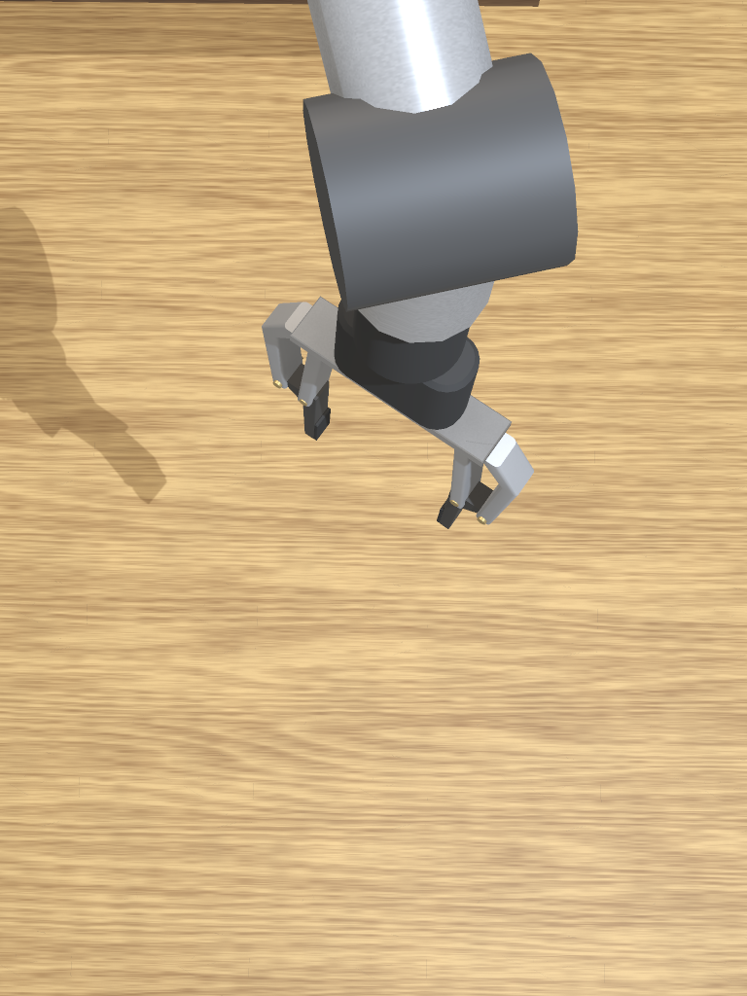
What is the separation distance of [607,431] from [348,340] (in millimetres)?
1139

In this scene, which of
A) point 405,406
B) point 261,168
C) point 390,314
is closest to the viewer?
point 390,314

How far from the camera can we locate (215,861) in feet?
5.521

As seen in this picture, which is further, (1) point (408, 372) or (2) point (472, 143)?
(1) point (408, 372)

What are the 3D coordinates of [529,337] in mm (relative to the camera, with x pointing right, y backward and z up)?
(169, -1798, 174)

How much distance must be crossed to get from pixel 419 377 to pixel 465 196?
14.2 centimetres

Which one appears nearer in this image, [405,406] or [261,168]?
[405,406]

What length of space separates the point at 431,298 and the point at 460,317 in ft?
0.088

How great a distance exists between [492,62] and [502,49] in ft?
4.547

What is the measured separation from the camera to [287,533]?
69.00 inches

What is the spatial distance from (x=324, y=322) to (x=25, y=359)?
3.731 ft

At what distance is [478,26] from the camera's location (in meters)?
0.525

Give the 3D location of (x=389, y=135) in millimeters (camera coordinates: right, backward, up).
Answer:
(5, -512, 111)

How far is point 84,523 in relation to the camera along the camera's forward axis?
1754 mm

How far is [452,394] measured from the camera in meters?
0.660

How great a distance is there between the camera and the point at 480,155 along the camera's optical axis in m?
0.510

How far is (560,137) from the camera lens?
0.511 meters

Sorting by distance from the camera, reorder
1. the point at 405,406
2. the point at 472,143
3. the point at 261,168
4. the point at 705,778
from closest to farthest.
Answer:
the point at 472,143 → the point at 405,406 → the point at 705,778 → the point at 261,168

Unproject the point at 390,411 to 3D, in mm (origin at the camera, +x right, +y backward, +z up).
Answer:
(18, -1780, 92)

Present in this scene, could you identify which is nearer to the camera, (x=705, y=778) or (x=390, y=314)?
(x=390, y=314)

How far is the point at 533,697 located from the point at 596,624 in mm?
101

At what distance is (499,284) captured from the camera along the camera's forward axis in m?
1.810

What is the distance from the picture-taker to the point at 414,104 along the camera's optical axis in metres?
0.514
